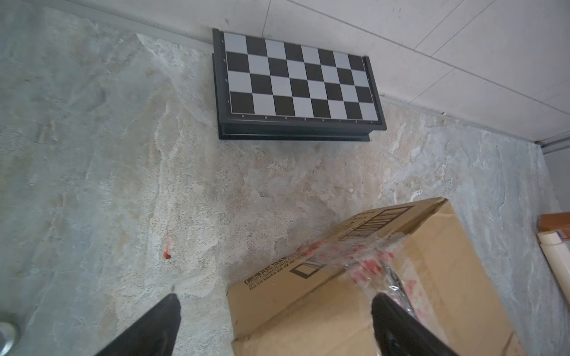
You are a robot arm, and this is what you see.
What is the distance between the camera and pixel (411,35)?
[1] 1.5 in
[2] 3.0 in
[3] 5.9 in
[4] 11.7 in
4
Would pixel (323,65) be more than 27 in from the camera in this shot?
[1] Yes
[2] No
2
How far away from the viewer does pixel (354,14) sit?
[1] 100.6 in
[2] 47.6 in
[3] 22.5 in
[4] 10.7 in
4
In terms of distance to the camera, which is greater: pixel (430,25) or pixel (374,316)?
[1] pixel (374,316)
[2] pixel (430,25)
2
what is distance of pixel (383,319) to the camera
[1] 3.2 in
[2] 6.0 in
1
